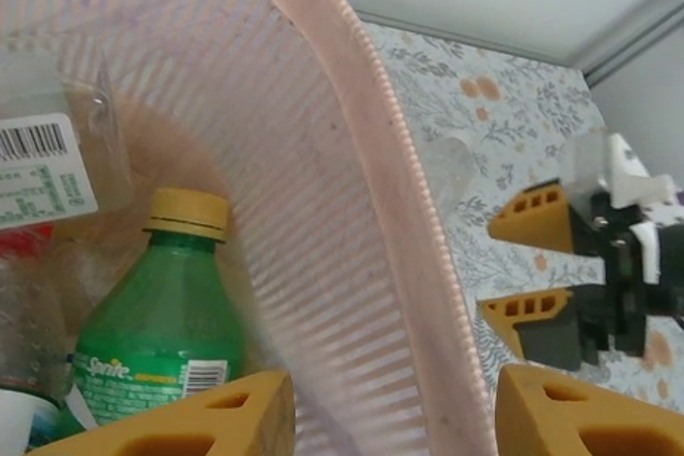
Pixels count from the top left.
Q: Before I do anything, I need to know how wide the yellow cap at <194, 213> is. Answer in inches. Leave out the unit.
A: 0.6
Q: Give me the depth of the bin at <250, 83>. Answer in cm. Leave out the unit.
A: 21.7
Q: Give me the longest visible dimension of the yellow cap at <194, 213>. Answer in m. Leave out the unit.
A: 0.029
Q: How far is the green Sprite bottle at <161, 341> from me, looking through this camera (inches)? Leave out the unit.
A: 8.1
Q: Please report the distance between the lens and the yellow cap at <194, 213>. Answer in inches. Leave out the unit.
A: 8.9
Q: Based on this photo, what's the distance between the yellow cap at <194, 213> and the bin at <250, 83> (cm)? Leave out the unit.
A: 5.6
